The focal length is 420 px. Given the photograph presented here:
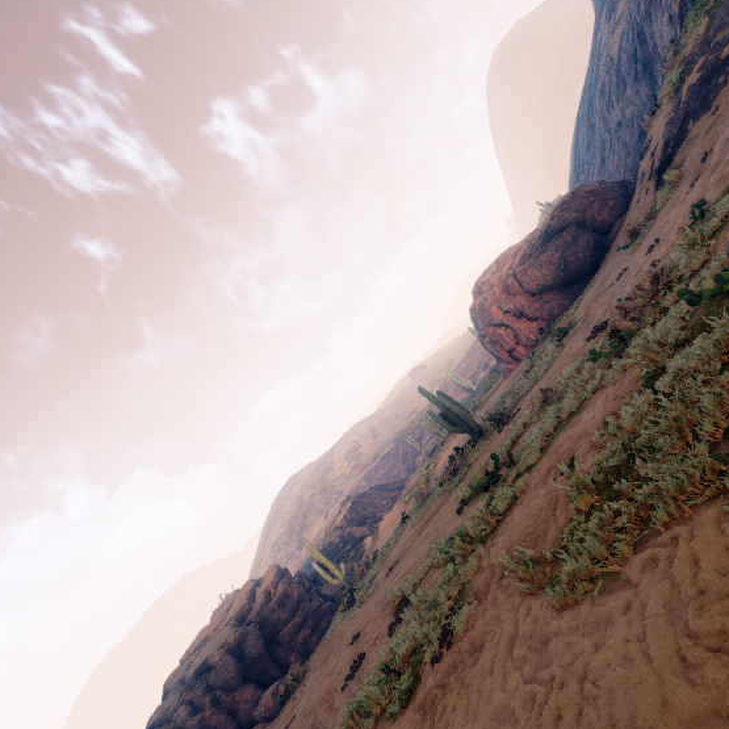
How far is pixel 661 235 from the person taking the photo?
11.4m

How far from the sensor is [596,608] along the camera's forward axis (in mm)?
3433

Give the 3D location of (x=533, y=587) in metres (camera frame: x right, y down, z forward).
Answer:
(1.71, 2.25, 4.46)

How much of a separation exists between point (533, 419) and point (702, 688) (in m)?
8.17

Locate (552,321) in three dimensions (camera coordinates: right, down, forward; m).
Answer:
(9.43, -2.25, 21.66)

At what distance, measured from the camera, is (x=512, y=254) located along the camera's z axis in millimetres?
23416

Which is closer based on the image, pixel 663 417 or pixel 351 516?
pixel 663 417

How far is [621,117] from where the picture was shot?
35762mm

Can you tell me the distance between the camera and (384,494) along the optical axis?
38282 millimetres

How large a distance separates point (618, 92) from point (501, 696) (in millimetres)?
45069

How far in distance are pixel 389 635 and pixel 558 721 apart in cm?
641

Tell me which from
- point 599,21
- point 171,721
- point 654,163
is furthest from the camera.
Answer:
point 599,21

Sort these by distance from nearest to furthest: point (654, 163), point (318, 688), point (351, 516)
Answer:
1. point (318, 688)
2. point (654, 163)
3. point (351, 516)

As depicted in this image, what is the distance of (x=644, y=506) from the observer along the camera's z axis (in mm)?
3721

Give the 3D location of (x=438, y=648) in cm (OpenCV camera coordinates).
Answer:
(97, 380, 588)

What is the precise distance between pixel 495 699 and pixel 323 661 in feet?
39.3

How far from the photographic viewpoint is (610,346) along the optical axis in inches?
300

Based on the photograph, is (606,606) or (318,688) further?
(318,688)

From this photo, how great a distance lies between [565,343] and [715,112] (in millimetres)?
8548

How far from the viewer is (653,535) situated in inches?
136

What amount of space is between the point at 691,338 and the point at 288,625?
1997 cm

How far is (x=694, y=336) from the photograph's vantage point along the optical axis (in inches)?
209

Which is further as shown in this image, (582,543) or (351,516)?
(351,516)
